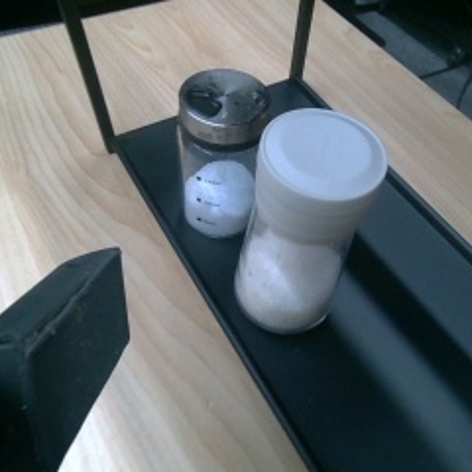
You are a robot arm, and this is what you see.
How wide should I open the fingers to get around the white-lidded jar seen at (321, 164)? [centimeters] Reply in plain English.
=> About 4.9 cm, judging by the image.
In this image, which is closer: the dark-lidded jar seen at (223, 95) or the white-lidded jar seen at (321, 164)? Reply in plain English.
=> The white-lidded jar, I think.
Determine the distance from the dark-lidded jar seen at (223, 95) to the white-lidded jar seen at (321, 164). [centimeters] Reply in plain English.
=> Estimated: 10.0 cm.
